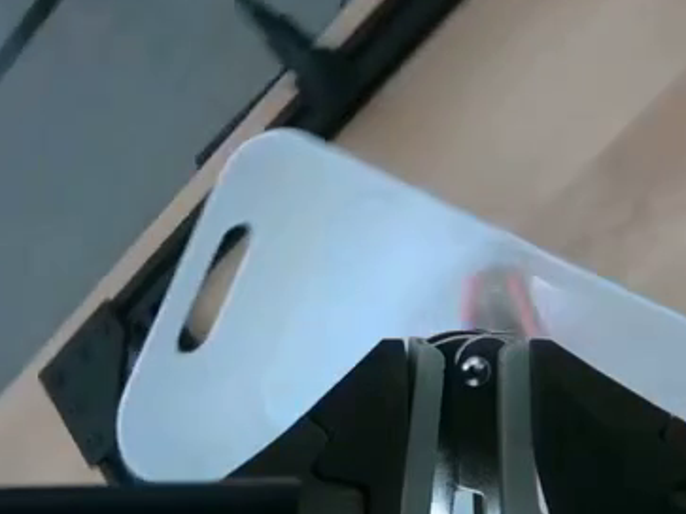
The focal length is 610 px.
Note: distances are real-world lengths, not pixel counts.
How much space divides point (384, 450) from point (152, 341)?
7.45 inches

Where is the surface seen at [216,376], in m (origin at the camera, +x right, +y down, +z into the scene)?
(-0.052, 0.051, 0.266)

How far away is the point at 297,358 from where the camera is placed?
0.292 m

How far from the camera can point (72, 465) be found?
1.180ft

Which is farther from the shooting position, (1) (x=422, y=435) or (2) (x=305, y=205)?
(2) (x=305, y=205)

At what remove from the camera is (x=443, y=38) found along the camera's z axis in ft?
0.916

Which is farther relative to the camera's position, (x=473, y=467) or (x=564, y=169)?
(x=564, y=169)

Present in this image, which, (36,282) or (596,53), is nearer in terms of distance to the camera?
(596,53)

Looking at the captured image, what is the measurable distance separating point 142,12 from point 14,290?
0.793 meters

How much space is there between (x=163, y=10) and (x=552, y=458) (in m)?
1.660

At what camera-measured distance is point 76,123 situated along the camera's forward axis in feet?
5.438

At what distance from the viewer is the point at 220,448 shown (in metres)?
0.259

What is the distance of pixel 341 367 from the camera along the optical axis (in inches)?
11.11

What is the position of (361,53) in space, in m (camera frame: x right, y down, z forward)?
(0.009, -0.093, 0.282)

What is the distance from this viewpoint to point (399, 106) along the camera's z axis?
28.6cm

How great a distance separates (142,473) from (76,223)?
1516mm

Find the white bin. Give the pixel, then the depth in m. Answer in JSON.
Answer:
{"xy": [301, 214], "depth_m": 0.261}

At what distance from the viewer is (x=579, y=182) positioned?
0.245 m
